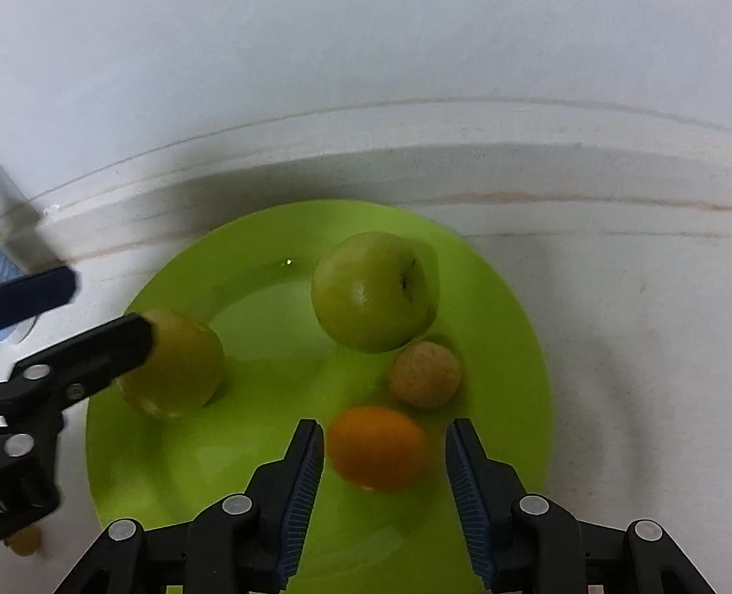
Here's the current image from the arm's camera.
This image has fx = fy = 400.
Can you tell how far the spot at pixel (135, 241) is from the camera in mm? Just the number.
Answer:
258
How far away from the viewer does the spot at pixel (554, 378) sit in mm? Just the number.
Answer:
167
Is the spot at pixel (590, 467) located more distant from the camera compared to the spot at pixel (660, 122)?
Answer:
No
